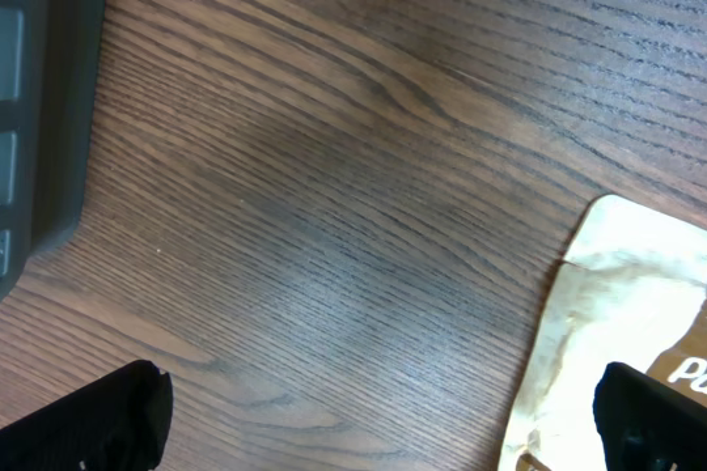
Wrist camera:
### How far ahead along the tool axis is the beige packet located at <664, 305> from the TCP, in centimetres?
5.3 cm

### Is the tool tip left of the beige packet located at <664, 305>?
Yes

